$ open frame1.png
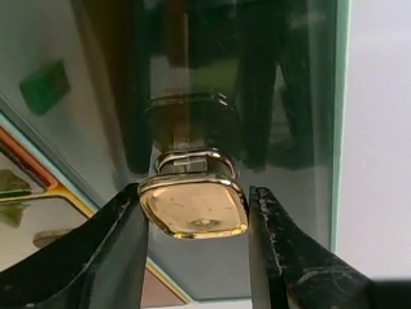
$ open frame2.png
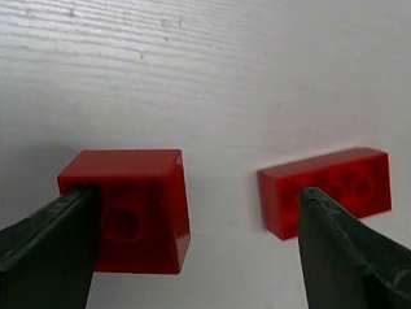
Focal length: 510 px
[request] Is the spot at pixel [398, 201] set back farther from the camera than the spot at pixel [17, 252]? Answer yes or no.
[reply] Yes.
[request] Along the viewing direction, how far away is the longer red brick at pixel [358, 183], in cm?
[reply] 25.4 cm.
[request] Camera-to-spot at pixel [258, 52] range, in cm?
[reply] 25.0 cm.
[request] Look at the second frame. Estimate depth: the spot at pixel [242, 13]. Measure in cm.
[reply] 24.4 cm.
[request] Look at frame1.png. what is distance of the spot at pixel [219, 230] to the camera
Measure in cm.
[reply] 14.6 cm.
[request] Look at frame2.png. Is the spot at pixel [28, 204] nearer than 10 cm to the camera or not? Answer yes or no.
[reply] No.
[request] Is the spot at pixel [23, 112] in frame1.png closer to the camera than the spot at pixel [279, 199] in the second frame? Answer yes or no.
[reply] Yes.
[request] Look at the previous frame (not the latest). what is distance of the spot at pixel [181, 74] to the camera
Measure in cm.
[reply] 10.6 cm.
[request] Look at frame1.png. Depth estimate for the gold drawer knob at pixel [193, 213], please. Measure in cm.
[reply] 13.8 cm.
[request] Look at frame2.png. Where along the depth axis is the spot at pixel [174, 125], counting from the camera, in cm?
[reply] 24.3 cm.
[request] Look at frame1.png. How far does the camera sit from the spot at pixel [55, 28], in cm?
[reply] 9.4 cm.
